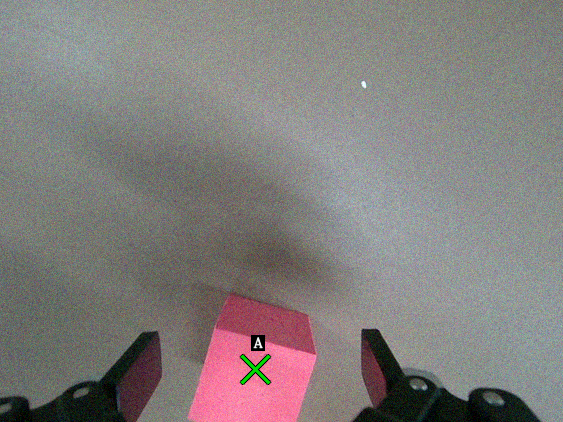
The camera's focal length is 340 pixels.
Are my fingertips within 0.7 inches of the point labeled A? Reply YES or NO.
NO.
